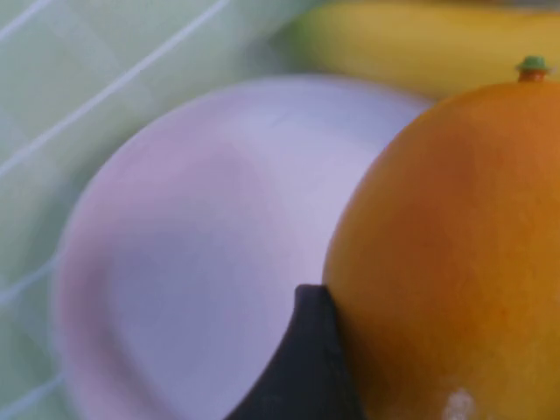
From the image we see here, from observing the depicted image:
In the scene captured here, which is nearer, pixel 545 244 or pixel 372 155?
pixel 545 244

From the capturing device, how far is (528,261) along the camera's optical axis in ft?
0.280

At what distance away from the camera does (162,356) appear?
211 mm

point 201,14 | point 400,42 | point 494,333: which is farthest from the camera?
point 201,14

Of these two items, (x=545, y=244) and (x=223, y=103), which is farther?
(x=223, y=103)

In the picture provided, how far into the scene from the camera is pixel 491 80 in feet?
0.574

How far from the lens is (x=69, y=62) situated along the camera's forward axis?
0.203 metres

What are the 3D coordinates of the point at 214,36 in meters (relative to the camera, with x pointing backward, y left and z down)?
(-0.203, 0.024, -0.071)

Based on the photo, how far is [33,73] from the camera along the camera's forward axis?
203mm

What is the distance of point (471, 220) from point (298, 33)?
0.385 ft

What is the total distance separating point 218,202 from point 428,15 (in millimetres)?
99

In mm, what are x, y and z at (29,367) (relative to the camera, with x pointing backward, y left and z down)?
(-215, 99, 59)

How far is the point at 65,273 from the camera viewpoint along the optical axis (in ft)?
0.616

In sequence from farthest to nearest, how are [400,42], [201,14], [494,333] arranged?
1. [201,14]
2. [400,42]
3. [494,333]

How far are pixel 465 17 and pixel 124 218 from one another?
0.452ft

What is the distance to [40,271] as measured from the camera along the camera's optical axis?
211mm

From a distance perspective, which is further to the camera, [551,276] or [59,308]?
[59,308]

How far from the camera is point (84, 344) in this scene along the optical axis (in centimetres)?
19.8

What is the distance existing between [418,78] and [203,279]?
0.356ft

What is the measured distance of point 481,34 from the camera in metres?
0.174

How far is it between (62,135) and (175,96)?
0.046 meters

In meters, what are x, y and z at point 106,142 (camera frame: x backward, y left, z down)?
(-0.206, 0.066, -0.031)

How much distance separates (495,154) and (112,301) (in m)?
0.158
